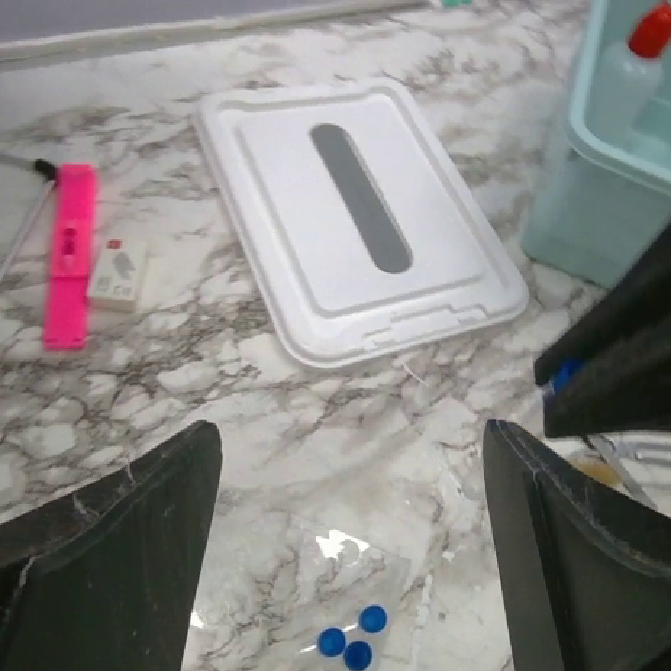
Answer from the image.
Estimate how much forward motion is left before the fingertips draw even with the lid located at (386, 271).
Approx. 28.9cm.
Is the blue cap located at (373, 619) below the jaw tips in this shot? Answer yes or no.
Yes.
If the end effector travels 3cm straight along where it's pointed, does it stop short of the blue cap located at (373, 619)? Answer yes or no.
No.
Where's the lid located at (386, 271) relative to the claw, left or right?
Right.
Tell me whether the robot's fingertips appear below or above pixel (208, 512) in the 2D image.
Above.
